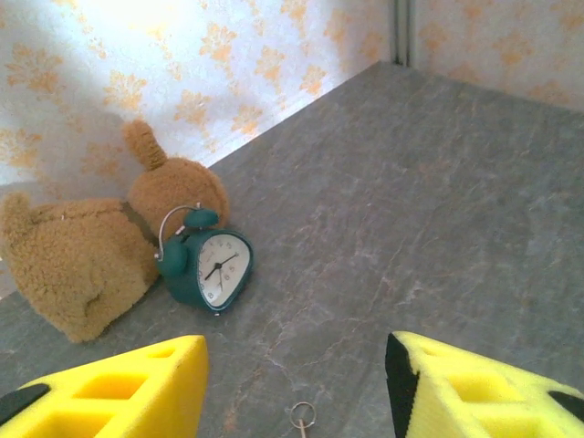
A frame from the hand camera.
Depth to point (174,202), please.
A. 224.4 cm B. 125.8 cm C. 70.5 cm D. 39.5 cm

D

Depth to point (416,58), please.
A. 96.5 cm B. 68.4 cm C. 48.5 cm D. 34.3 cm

B

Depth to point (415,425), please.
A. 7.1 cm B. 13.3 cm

A

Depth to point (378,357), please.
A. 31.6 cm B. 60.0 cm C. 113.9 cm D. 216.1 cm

A

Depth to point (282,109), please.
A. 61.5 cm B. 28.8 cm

A

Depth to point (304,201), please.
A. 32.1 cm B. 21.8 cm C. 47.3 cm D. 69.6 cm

C

